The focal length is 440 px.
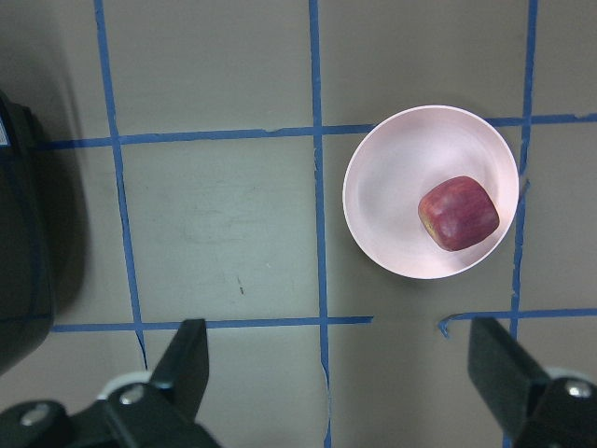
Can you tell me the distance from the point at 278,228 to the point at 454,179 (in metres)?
0.206

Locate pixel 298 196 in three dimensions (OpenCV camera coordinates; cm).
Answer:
(-0.8, -3.0, 51.2)

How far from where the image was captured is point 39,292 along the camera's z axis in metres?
0.479

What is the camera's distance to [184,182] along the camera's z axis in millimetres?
512

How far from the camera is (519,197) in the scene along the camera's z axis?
1.660 feet

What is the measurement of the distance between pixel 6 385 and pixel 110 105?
1.302 ft

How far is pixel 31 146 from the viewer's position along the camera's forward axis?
1.626 feet

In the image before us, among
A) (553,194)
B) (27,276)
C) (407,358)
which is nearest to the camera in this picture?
(27,276)

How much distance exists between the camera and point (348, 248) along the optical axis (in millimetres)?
523

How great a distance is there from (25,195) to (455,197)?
1.461 feet

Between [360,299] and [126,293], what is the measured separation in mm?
290

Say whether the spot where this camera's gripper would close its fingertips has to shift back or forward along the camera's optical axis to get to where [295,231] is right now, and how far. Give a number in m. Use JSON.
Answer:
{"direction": "forward", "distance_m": 0.361}

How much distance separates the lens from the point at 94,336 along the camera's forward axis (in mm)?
555

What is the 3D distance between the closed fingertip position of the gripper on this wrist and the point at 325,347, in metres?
0.409

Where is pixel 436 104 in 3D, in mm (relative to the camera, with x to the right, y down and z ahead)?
(145, -132, 488)

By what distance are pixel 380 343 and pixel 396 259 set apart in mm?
117

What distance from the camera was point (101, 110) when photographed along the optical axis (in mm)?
497

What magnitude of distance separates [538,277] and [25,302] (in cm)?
58.1

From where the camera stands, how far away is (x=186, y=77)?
1.600ft

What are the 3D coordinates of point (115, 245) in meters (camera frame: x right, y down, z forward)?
(-0.231, 0.027, 0.529)

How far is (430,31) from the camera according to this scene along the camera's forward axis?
472 millimetres

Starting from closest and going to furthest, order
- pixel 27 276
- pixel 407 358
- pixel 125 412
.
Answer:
1. pixel 125 412
2. pixel 27 276
3. pixel 407 358

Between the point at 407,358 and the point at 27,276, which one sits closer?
the point at 27,276

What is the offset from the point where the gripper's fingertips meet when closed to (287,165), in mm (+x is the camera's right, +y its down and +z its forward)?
(-33, -104, 346)

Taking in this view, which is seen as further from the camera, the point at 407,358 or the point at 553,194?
the point at 407,358

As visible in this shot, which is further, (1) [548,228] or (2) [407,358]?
(2) [407,358]

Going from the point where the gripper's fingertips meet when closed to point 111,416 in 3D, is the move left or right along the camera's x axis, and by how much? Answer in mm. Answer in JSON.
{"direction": "left", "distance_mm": 52}
